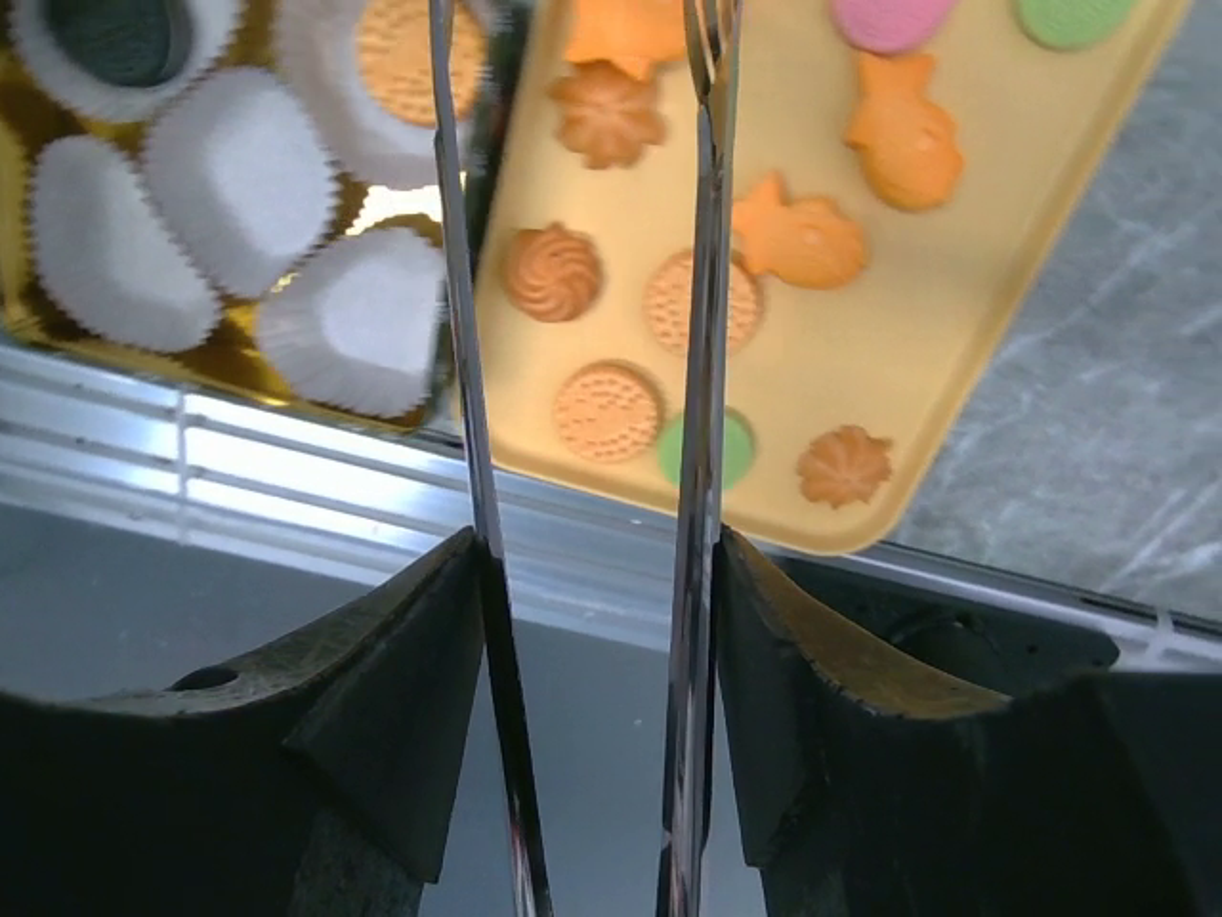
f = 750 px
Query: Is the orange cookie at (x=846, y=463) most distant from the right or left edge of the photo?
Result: left
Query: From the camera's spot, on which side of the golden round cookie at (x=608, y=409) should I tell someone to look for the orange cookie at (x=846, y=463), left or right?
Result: right
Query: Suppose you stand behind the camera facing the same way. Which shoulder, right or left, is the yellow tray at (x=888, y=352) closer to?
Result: right
